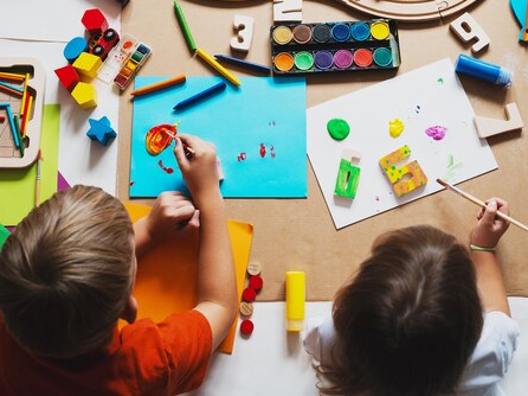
1. What's the distance from my viewpoint to the watercolor paint set?
The range from the camera to the watercolor paint set is 1.60 meters.
2. Give an estimate of the distance between the point at (356, 248) and the watercolor paint set at pixel (334, 46).
The vector from the point at (356, 248) to the watercolor paint set at pixel (334, 46) has a length of 0.35 meters.
3. What's the straight distance from the point at (290, 155) over to the point at (420, 212)?
The distance separating the point at (290, 155) and the point at (420, 212) is roughly 0.24 meters.
4. What is the distance between the camera and the point at (456, 13)?
Seen from the camera, the point at (456, 13) lies at a depth of 1.63 meters.
5. depth of the point at (356, 248)
The depth of the point at (356, 248) is 1.54 meters.
6. Tell me how far into the scene the point at (420, 212) sits, measured from the camera.
Relative to the camera, the point at (420, 212) sits at a depth of 1.55 meters.
7. Give me the range from the camera to the point at (290, 155).
As far as I can tell, the point at (290, 155) is 1.56 meters from the camera.
